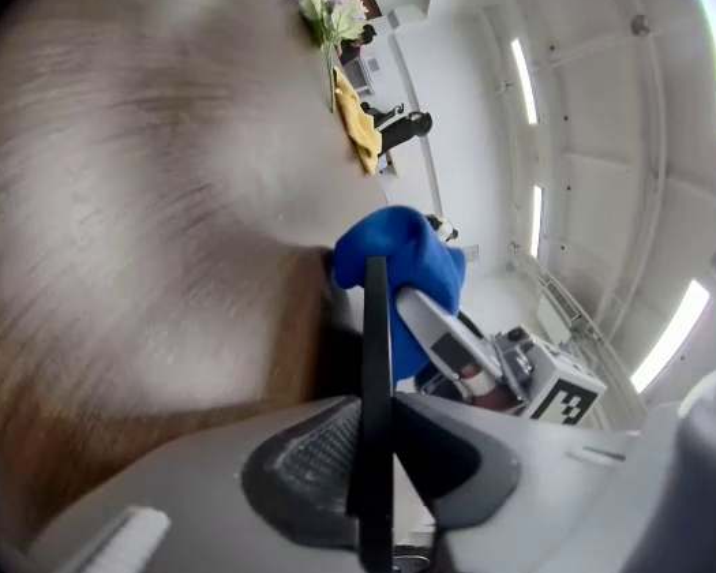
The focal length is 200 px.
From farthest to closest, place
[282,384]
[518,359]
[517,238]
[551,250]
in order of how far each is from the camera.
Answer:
1. [517,238]
2. [551,250]
3. [518,359]
4. [282,384]

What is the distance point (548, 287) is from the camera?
2767 mm

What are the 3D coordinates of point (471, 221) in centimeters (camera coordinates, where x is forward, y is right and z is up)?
(410.2, 249.2, 146.5)

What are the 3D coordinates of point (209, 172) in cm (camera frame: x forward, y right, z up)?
(7.5, -6.7, 5.1)

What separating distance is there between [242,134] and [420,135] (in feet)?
5.507

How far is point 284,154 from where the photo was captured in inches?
5.33

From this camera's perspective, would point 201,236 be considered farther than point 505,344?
No

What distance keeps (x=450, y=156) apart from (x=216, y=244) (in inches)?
179.96

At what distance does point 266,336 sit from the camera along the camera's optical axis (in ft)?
0.308

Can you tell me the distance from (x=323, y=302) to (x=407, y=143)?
14.325ft

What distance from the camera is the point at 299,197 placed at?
5.79 inches

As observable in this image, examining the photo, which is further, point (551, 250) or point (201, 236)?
point (551, 250)

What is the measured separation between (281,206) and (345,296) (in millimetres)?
100

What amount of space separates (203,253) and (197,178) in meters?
0.033

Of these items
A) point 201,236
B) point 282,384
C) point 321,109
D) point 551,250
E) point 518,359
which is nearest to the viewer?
point 201,236

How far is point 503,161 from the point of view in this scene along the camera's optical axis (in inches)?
127.15

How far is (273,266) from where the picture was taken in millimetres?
109

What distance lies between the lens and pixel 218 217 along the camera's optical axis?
0.261 ft

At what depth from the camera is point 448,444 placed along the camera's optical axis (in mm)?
60

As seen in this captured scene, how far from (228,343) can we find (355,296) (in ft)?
0.501

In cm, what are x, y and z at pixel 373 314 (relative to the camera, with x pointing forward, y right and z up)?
(12.5, 0.9, -1.7)

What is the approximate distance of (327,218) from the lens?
19.0 centimetres

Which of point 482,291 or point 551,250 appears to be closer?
point 551,250
